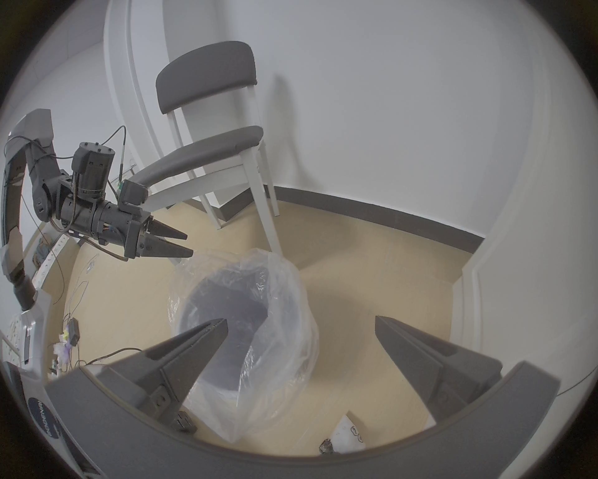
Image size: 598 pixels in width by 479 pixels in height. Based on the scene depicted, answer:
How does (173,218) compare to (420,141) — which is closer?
(420,141)

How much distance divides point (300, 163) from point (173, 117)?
1.897 feet

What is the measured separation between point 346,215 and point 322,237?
0.185 metres

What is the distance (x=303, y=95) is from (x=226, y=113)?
0.406 metres

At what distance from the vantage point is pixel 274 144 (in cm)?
70.1

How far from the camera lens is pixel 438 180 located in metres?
0.432

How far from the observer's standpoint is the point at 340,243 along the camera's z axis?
2.079 ft

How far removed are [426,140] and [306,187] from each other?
549 mm

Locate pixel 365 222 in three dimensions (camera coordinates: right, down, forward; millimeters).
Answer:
(301, -81, 704)

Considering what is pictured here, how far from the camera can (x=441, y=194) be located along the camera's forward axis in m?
0.451

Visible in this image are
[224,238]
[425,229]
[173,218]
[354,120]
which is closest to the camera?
[354,120]

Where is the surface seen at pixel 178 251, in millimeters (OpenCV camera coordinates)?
(-166, 16, 190)

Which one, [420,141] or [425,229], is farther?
[425,229]

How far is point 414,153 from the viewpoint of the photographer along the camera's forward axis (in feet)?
1.405

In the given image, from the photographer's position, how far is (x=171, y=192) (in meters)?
0.287

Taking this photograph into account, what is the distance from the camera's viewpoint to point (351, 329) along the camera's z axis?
397mm

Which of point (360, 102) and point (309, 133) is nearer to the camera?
point (360, 102)

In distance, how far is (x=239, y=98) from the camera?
0.598 m

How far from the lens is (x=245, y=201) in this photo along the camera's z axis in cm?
92.4

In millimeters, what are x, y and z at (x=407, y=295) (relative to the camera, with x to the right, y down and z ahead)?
(340, 175, 432)

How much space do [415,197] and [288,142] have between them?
0.583 m

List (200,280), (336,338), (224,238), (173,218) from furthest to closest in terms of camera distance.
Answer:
1. (173,218)
2. (224,238)
3. (336,338)
4. (200,280)

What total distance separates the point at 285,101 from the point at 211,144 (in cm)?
45.5
